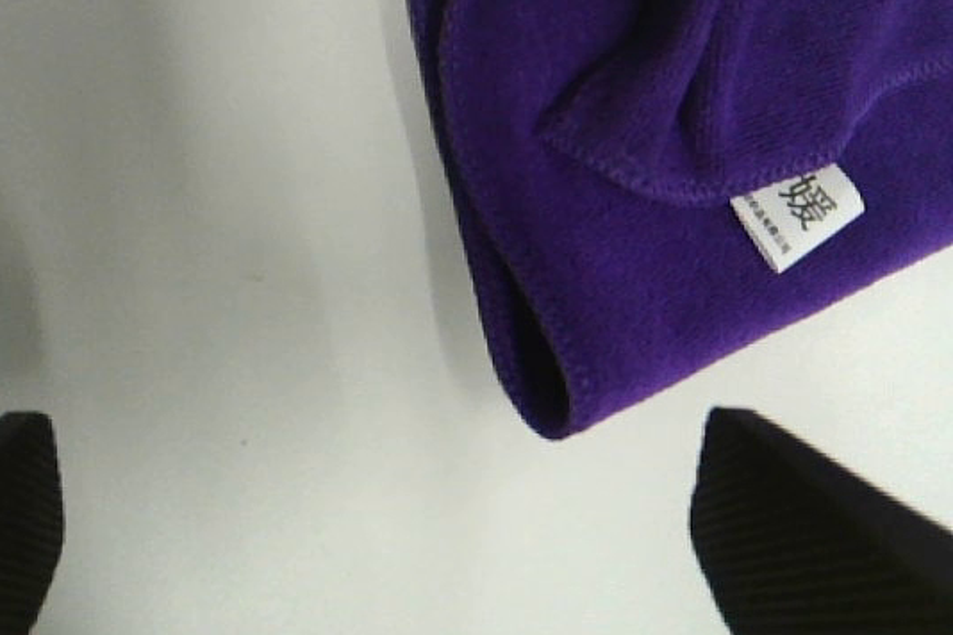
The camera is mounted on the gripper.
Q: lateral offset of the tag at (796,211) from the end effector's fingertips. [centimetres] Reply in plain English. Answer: Compared with the fingertips, the tag at (796,211) sits off to the side by 10.6 centimetres to the right.
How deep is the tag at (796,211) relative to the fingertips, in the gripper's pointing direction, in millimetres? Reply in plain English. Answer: Ignoring sideways offset, the tag at (796,211) is ahead of the fingertips along the gripper's axis by 107 millimetres.
